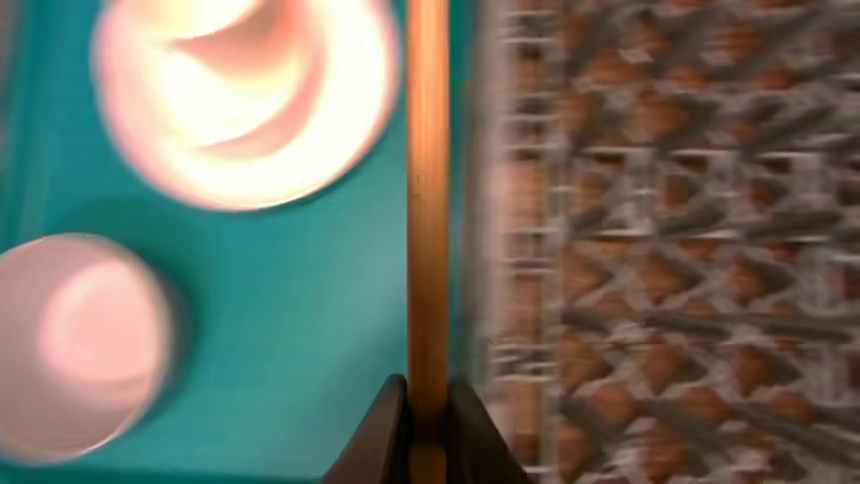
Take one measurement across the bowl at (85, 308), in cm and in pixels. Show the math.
True size ≈ 12.1 cm
Opposite edges: (86, 235), (86, 452)
Size in pixels = 452 − 235 = 217 px
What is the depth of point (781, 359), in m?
0.260
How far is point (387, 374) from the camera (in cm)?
27.7
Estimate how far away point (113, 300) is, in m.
0.282
